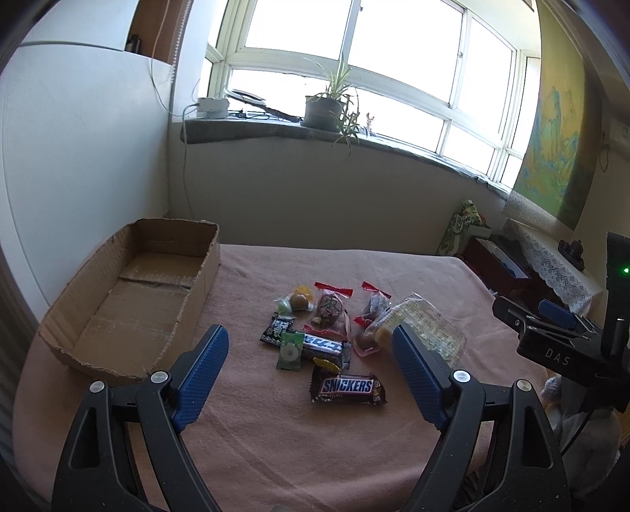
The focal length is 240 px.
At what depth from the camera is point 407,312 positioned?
0.899 ft

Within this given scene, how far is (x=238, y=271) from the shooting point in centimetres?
36.2

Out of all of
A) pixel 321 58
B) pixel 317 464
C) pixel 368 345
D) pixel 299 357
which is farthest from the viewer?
pixel 321 58

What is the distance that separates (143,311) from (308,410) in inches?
9.12

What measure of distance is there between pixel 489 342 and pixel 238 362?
1.259 feet

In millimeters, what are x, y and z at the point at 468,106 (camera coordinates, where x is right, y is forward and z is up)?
(1263, 1330, 1235)

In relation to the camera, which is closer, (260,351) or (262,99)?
(260,351)

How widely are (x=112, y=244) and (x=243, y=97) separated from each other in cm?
105.0

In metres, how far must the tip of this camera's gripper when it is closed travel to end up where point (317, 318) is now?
0.168

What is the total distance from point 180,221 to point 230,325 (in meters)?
0.184

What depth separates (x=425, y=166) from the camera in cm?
81.3

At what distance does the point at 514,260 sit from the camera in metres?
0.821

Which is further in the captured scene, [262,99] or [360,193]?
[262,99]

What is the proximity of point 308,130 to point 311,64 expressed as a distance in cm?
86.9

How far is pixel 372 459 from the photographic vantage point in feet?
0.539

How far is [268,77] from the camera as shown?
1.133 m

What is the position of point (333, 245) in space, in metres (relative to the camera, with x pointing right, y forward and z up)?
(0.090, 0.943, 0.064)

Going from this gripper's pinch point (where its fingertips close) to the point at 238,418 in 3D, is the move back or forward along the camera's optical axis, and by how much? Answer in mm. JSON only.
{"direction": "forward", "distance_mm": 52}

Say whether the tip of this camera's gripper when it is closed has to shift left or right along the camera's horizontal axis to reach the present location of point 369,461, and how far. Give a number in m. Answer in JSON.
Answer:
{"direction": "right", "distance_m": 0.055}

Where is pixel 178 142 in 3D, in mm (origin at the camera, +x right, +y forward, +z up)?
(-427, 633, 385)

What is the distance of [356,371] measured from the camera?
0.253m

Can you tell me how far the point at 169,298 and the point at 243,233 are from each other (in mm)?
586

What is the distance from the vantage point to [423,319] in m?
0.271

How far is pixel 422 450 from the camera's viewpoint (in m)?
0.170

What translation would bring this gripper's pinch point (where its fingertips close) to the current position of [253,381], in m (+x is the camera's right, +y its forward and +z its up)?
(-0.057, 0.089, -0.087)

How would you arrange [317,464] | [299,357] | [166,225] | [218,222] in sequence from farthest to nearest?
1. [218,222]
2. [166,225]
3. [299,357]
4. [317,464]

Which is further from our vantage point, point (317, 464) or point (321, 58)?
point (321, 58)
